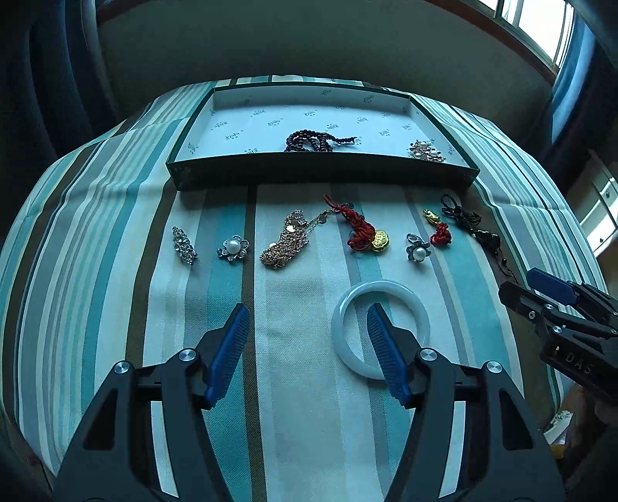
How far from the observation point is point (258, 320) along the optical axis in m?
0.15

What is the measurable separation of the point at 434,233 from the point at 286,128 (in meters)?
0.22

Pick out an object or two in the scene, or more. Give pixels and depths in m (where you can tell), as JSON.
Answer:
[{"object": "pale white jade bangle", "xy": [339, 320]}, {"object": "silver pearl ring", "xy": [418, 249]}, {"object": "silver rhinestone clip", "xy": [184, 245], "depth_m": 0.165}, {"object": "gold ingot charm", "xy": [380, 241], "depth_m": 0.183}, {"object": "pearl flower brooch", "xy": [233, 247], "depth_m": 0.168}, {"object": "coiled dark-red bead string", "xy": [314, 141]}]

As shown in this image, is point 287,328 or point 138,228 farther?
point 138,228

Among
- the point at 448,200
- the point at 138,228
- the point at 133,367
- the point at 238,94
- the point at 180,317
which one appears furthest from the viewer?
the point at 238,94

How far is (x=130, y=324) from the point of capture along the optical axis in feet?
0.44

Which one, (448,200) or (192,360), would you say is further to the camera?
(448,200)

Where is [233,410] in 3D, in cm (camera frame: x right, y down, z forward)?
(-4.5, 9.6, 11.4)

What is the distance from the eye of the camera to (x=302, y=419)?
0.12 m

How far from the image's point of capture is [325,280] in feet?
0.55

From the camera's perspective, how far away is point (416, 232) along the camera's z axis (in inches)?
7.80

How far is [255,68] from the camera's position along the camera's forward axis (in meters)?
0.60

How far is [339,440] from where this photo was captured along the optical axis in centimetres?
10.8

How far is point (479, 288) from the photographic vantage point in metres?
0.17

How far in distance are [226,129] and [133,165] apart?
0.435 ft

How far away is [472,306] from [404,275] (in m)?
0.07

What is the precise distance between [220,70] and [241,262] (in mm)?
766

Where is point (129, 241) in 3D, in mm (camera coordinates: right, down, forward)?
(-162, -8, 170)
